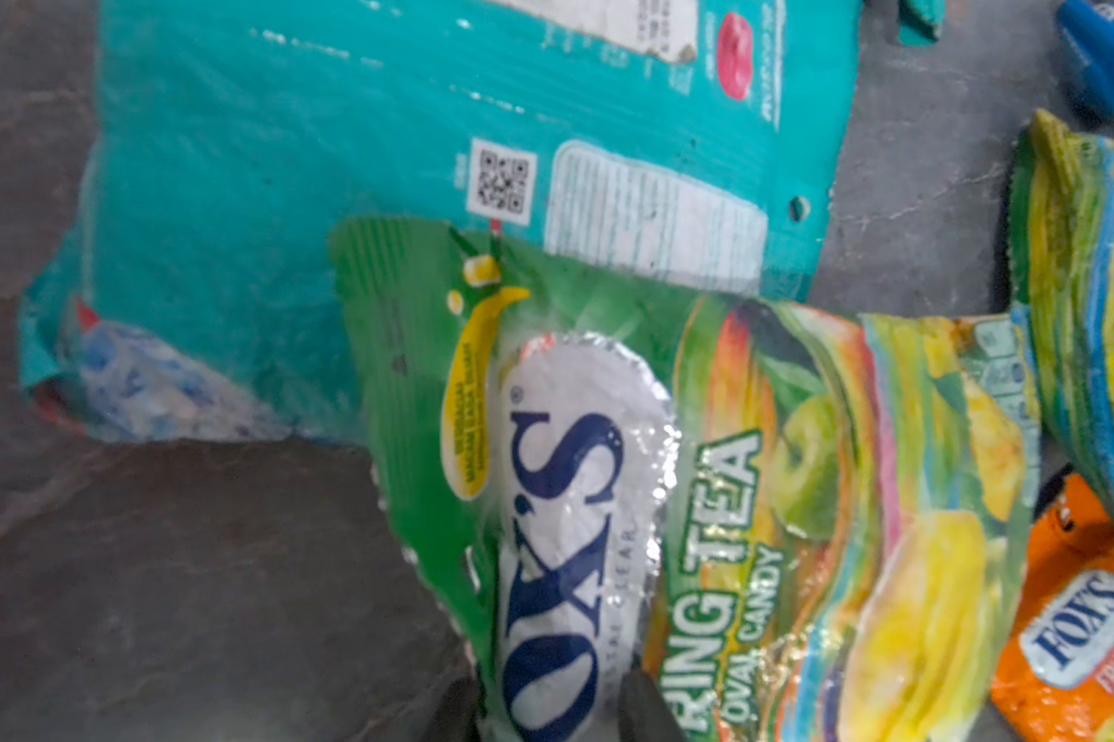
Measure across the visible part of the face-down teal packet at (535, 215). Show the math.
True size ≈ 16.3 cm
Opposite edges: (77, 215), (830, 215)
Apparent size = 830 - 77 = 753 px
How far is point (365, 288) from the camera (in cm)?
7.5
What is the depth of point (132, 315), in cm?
8.0
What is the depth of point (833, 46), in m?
0.128
